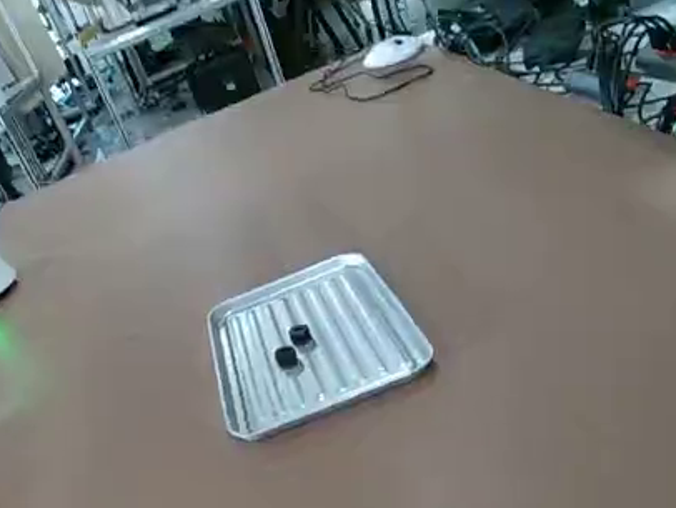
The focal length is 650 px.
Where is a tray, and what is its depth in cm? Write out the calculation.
Location: (368, 347)
Edges: (218, 379), (401, 306)
Apparent size = √((401 − 218)² + (379 − 306)²) = 197 px
Real size ≈ 19.8 cm
Distance = focal length × real size ÷ apparent size = 650 × 19.8 ÷ 197 = 65.3 cm
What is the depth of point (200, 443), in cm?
60.6
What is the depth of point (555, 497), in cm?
42.7
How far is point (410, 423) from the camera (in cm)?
52.8
